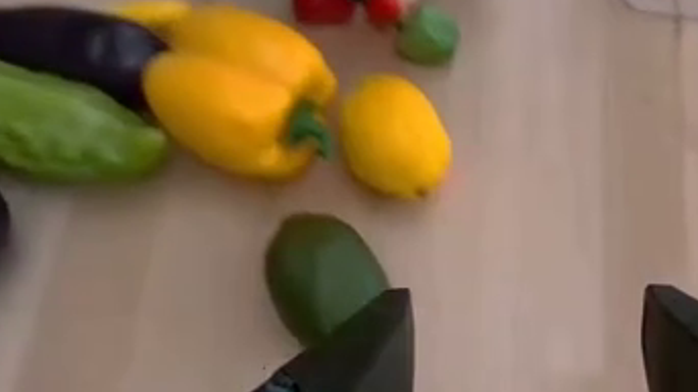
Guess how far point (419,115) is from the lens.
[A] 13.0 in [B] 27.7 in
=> [A] 13.0 in
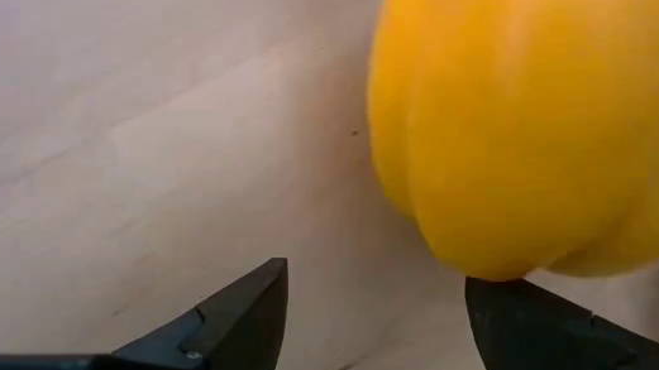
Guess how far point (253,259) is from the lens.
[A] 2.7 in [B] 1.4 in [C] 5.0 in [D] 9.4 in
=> [C] 5.0 in
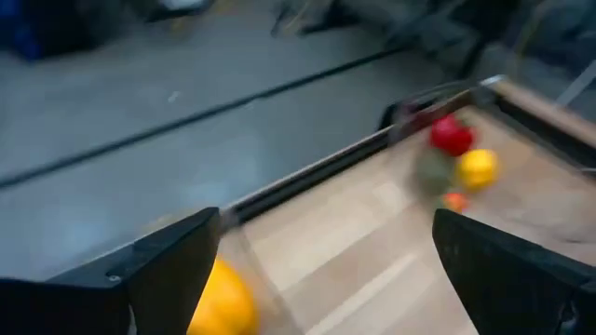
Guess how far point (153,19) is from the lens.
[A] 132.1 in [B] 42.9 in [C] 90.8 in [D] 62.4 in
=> [C] 90.8 in
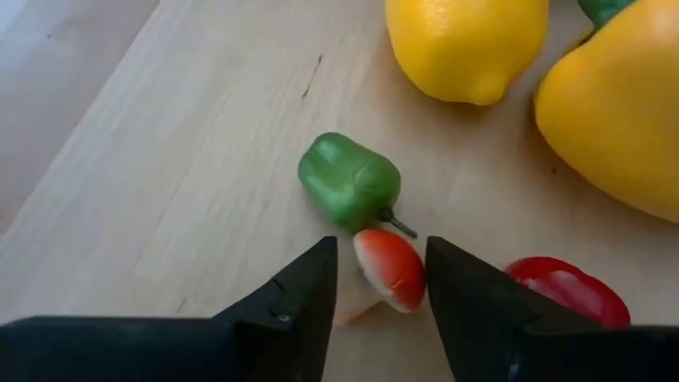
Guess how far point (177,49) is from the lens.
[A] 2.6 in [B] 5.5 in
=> [B] 5.5 in
